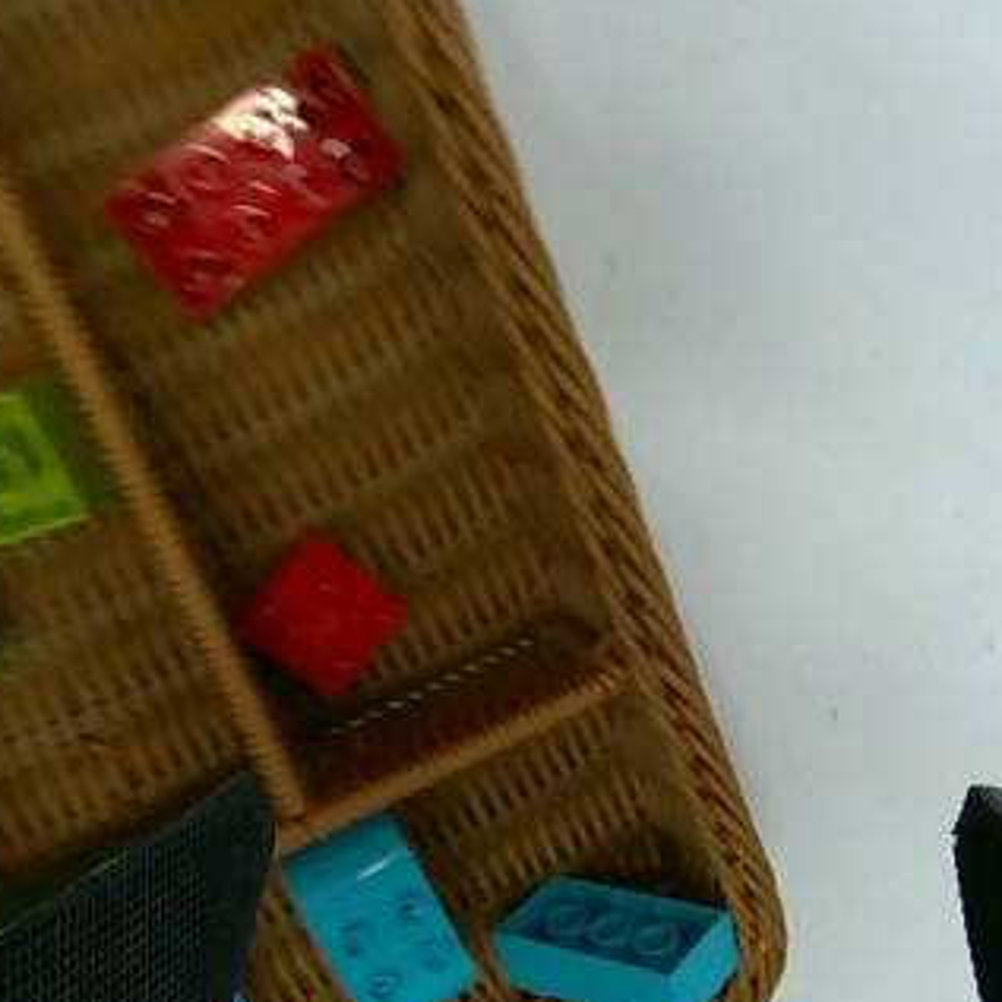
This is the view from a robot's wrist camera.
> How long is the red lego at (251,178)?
The length of the red lego at (251,178) is about 0.064 meters.
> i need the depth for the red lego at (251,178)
The red lego at (251,178) is at a depth of 0.287 meters.
